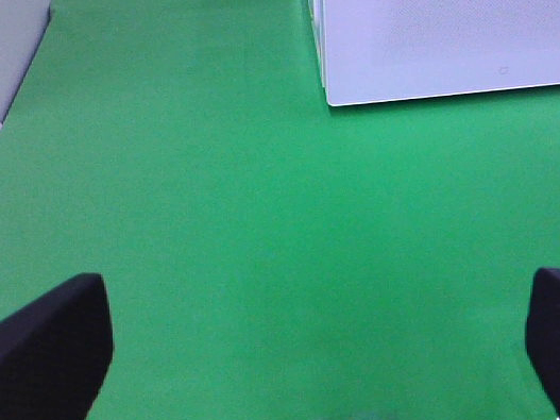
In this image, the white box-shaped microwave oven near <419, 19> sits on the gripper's right.
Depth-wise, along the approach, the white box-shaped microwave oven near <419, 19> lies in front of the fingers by 39 cm.
